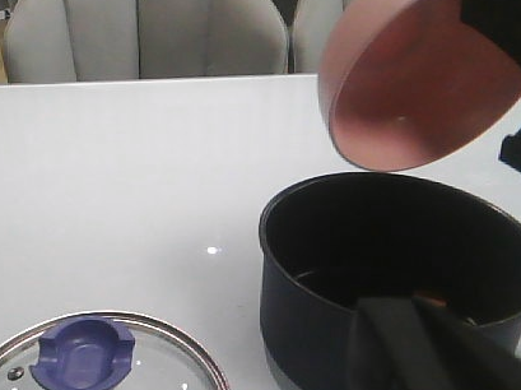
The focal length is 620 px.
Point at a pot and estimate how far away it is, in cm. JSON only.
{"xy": [396, 279], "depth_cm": 48.7}
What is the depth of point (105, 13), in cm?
113.3
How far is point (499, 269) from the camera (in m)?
0.414
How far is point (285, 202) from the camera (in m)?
0.446
